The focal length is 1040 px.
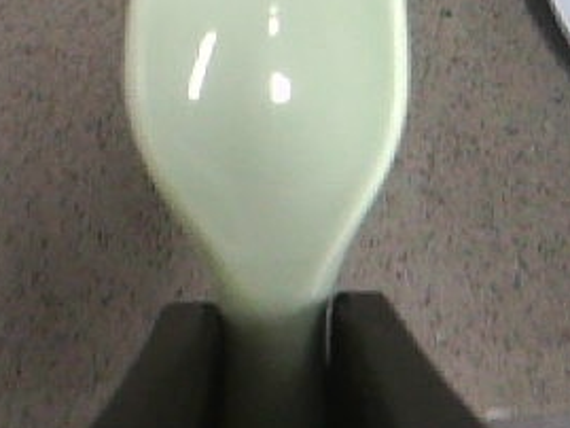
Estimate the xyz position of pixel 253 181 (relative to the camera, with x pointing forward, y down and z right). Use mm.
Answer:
(118, -4, -3)

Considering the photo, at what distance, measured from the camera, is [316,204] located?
118 mm

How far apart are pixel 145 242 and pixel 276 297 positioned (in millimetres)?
325

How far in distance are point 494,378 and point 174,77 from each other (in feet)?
1.096

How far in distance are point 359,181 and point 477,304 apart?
0.332 m

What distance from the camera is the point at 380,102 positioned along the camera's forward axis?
0.396ft

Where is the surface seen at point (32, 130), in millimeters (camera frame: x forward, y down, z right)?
(454, -36, -109)

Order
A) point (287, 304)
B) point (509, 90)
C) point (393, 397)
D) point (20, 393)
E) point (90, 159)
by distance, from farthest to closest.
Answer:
1. point (509, 90)
2. point (90, 159)
3. point (20, 393)
4. point (287, 304)
5. point (393, 397)

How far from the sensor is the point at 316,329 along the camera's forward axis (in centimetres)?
11.8

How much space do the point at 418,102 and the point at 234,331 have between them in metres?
0.373

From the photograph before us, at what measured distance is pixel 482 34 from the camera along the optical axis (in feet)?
1.631

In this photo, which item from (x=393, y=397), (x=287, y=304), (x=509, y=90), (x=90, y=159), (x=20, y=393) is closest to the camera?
(x=393, y=397)

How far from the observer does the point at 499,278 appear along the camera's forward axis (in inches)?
17.59

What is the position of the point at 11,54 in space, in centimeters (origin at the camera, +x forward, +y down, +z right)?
(46.9, -7.2, -12.3)

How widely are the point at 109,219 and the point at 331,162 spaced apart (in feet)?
1.082

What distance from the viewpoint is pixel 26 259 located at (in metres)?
0.429

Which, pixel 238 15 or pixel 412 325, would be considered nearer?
pixel 238 15

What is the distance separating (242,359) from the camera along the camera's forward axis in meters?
0.115

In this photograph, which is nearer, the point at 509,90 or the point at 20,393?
the point at 20,393

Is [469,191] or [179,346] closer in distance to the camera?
[179,346]

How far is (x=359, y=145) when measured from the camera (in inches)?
4.71

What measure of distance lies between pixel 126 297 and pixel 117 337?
0.66 inches

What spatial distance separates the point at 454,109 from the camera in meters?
0.478
